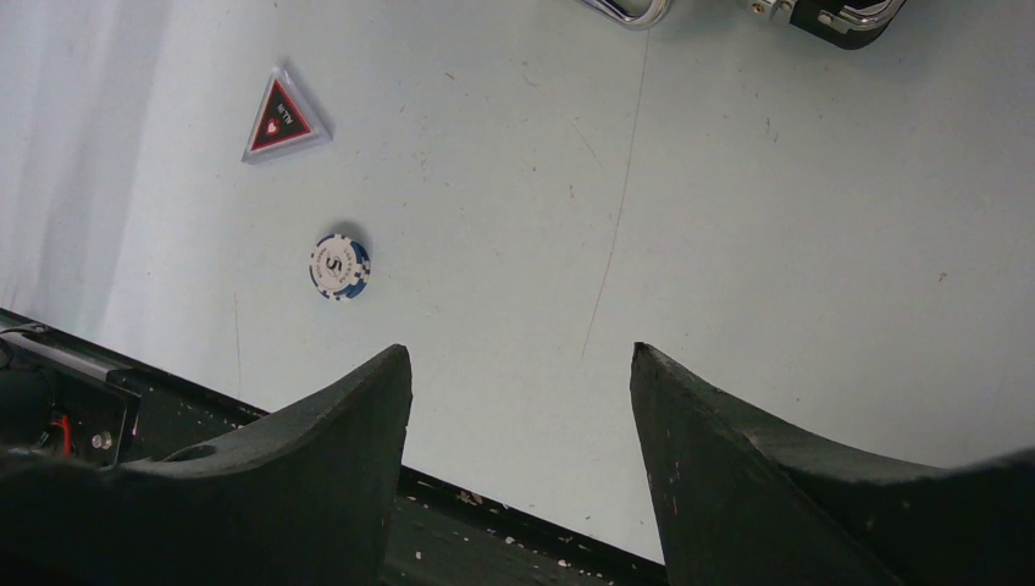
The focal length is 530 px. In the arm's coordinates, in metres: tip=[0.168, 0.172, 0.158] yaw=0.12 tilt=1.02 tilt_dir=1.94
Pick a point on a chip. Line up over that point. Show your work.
Chip: pixel (339, 259)
Where the gripper would land: (620, 347)
Error right in the image ≈ -0.178 m
Error up in the image ≈ 0.056 m
Image right, in the arm's axes = (cos(yaw), sin(yaw)) = (cos(0.12), sin(0.12)) = (0.993, 0.120)
Image up, in the arm's axes = (-sin(yaw), cos(yaw)) = (-0.120, 0.993)
Move = error right × image right + error up × image up = -0.178 × (0.993, 0.120) + 0.056 × (-0.120, 0.993) = (-0.183, 0.034) m
Target = tip + move = (0.168, 0.172) + (-0.183, 0.034) = (-0.015, 0.206) m
Length of the move = √((-0.183)² + 0.034²) = 0.186 m
Lined up to begin with (within 0.02 m)? 0.186 ≥ 0.02, so no
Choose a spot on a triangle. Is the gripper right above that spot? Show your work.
Triangle: pixel (289, 128)
Where the gripper would land: (620, 347)
Error right in the image ≈ -0.221 m
Error up in the image ≈ 0.148 m
Image right, in the arm's axes = (cos(yaw), sin(yaw)) = (cos(0.12), sin(0.12)) = (0.993, 0.120)
Image up, in the arm's axes = (-sin(yaw), cos(yaw)) = (-0.120, 0.993)
Move = error right × image right + error up × image up = -0.221 × (0.993, 0.120) + 0.148 × (-0.120, 0.993) = (-0.237, 0.120) m
Target = tip + move = (0.168, 0.172) + (-0.237, 0.120) = (-0.069, 0.292) m
Length of the move = √((-0.237)² + 0.120²) = 0.266 m
Lined up (within 0.02 m)? 0.266 ≥ 0.02, so no
